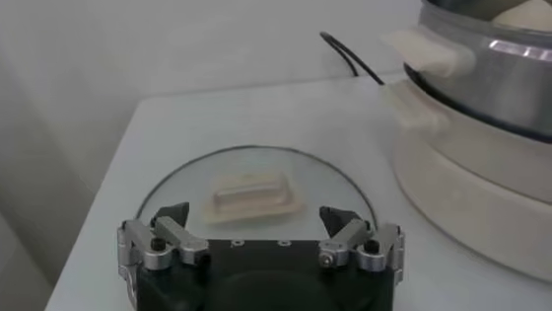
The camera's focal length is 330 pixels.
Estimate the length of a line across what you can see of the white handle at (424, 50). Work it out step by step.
Real size ≈ 7.9 cm
Edges: (389, 33), (467, 71)
Size in pixels = √((467 - 389)² + (71 - 33)²) = 87 px
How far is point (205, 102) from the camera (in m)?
0.62
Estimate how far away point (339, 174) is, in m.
0.43
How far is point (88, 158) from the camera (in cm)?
72.5
